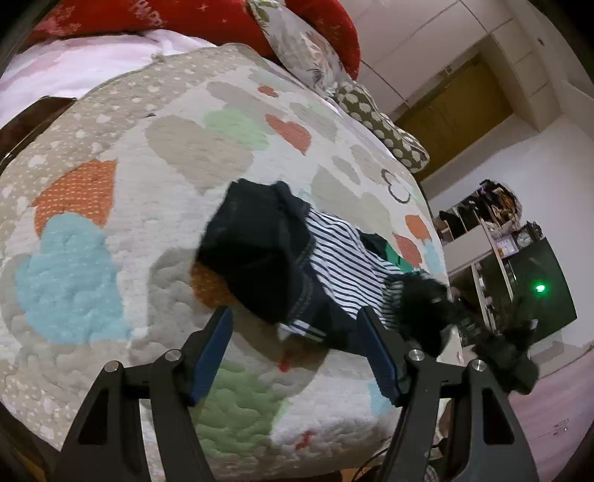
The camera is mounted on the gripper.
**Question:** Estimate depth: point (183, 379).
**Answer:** roughly 6.4 cm

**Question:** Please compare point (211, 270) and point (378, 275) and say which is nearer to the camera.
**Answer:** point (211, 270)

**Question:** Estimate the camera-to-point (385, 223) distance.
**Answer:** roughly 37.6 cm

